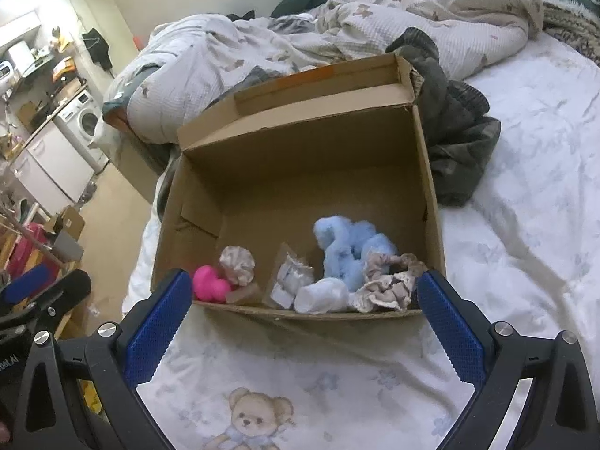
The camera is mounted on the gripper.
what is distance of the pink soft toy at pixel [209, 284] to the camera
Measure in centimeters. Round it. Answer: About 30 cm from the camera.
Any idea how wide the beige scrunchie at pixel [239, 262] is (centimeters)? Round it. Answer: About 4 cm, judging by the image.
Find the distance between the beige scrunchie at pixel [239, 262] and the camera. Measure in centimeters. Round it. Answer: 30 cm from the camera.
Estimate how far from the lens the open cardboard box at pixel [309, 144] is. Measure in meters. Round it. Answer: Somewhere near 0.30 m.
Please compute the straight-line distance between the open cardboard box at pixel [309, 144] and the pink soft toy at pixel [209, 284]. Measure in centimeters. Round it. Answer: My estimate is 20 cm.
